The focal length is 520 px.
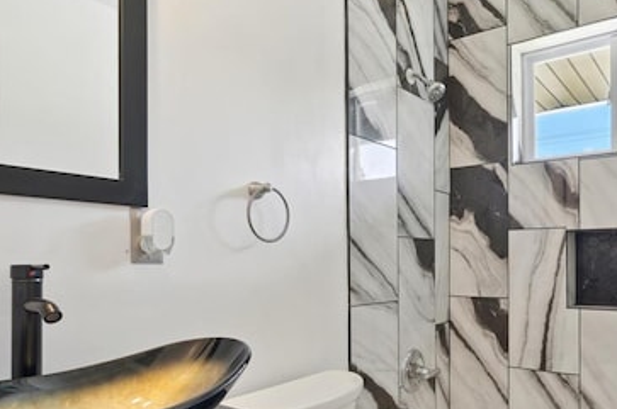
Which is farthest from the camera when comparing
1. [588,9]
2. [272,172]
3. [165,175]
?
[588,9]

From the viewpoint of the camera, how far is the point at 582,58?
2.36 metres

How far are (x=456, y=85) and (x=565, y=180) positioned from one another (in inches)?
31.2

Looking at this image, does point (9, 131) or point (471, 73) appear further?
point (471, 73)

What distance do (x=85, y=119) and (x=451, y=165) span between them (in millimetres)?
1827

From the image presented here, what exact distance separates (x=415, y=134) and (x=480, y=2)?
81 centimetres

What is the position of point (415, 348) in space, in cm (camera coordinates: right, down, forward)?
(49, 66, 227)

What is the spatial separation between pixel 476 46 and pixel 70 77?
198 centimetres

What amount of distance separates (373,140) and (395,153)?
0.16m

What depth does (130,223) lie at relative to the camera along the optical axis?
1.35 meters

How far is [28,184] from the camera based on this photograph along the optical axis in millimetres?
1197

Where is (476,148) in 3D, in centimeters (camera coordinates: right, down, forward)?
(86, -28, 256)

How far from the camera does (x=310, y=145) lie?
1.88 metres

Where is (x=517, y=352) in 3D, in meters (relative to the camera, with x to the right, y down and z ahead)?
(1.00, 0.71, 2.29)

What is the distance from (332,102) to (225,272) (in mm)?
801

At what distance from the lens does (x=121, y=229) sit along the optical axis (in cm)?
134

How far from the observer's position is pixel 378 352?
6.79 feet

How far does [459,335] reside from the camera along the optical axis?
8.27ft

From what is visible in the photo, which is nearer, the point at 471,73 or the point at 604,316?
the point at 604,316

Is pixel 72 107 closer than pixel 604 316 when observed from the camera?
Yes

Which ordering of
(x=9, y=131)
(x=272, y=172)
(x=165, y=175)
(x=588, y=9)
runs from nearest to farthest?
(x=9, y=131) < (x=165, y=175) < (x=272, y=172) < (x=588, y=9)

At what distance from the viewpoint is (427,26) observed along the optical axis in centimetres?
258

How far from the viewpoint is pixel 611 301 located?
6.91ft
